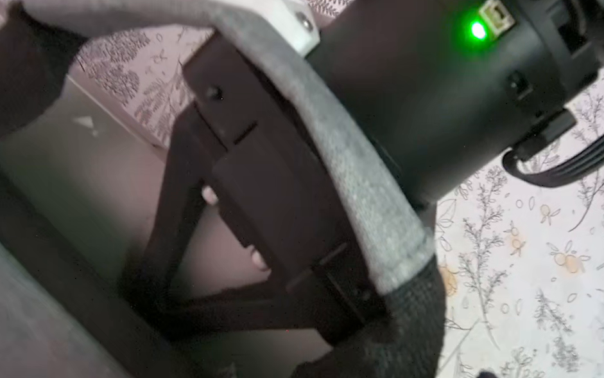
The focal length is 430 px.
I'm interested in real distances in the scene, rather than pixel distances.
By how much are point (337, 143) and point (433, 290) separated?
3.4 centimetres

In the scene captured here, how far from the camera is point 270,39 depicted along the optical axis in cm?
9.7

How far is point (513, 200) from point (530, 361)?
0.106 metres

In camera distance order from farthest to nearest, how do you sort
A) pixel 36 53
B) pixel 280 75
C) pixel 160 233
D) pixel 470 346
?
pixel 470 346
pixel 160 233
pixel 36 53
pixel 280 75

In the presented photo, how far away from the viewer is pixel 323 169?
3.97 inches

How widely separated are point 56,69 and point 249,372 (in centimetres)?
10.4

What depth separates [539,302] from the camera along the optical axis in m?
0.298

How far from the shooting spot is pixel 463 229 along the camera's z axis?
1.017 feet

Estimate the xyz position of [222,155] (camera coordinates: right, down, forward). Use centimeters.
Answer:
(-1.9, -0.8, 11.4)

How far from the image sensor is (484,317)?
29.4 centimetres

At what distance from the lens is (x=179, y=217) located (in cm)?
13.4

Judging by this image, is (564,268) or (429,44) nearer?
(429,44)

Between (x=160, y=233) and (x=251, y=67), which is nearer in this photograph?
(x=251, y=67)

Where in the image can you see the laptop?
[73,171]

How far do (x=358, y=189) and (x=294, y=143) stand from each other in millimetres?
22

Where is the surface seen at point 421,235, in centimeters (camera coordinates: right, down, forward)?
(2.5, 0.9, 8.7)

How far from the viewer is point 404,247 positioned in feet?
0.278

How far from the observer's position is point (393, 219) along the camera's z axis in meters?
0.086
